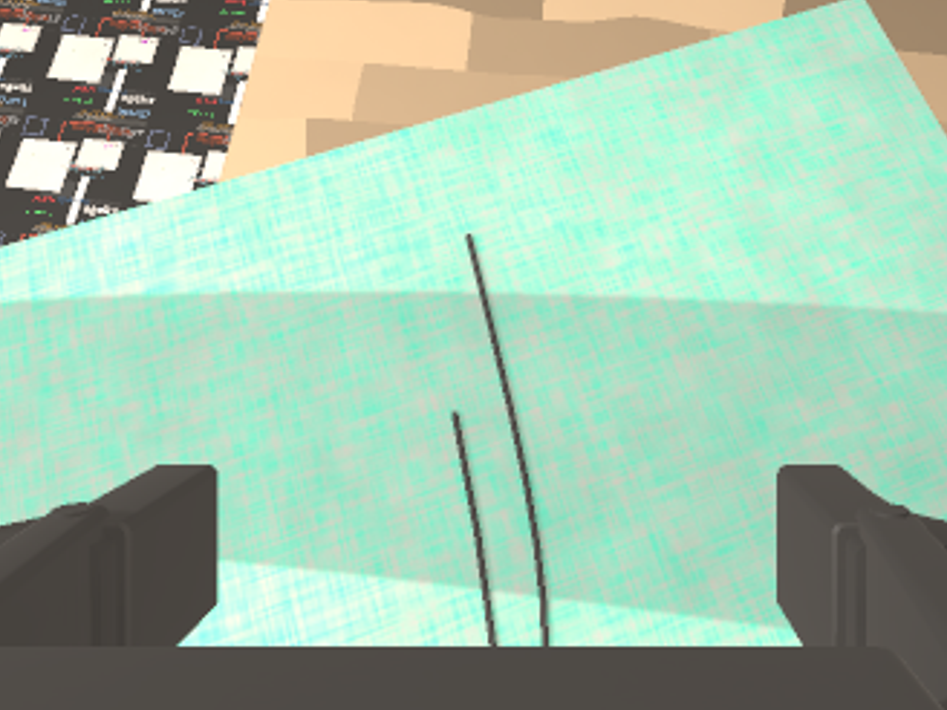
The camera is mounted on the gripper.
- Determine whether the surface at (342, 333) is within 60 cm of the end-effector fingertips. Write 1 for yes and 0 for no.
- 1
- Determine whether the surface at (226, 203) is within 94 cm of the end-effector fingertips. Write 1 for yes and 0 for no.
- 1
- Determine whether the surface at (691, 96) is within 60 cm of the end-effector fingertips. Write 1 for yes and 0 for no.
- 1
